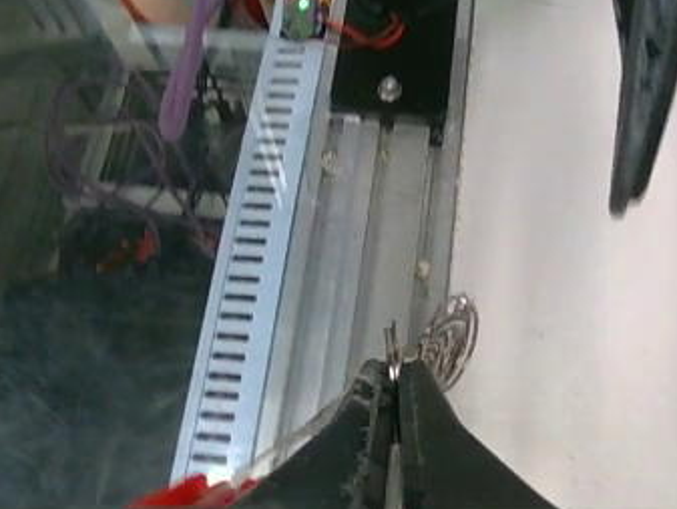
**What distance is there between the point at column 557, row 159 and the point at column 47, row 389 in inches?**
Roughly 12.0 inches.

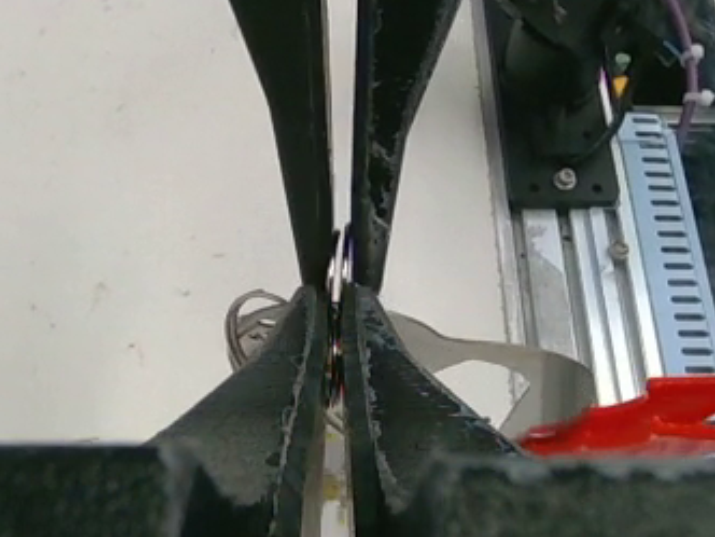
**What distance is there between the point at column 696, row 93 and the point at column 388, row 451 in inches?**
Roughly 21.8 inches.

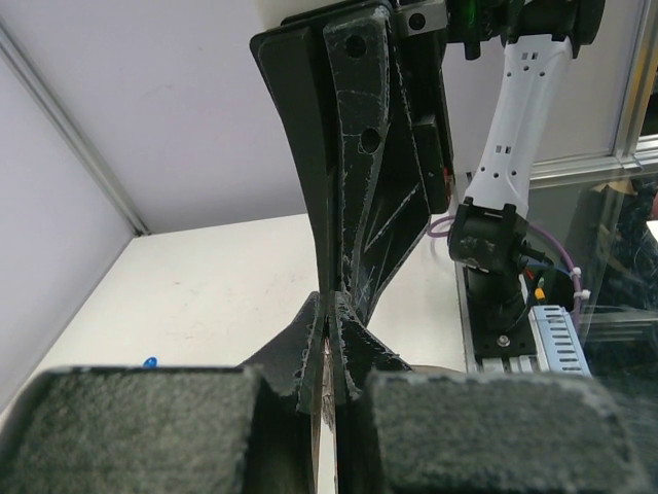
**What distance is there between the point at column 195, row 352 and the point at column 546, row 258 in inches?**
Roughly 19.6 inches.

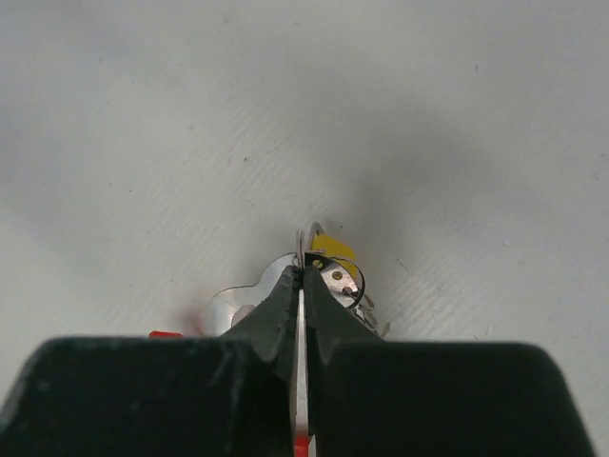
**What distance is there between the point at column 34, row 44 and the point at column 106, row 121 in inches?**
Roughly 2.8 inches.

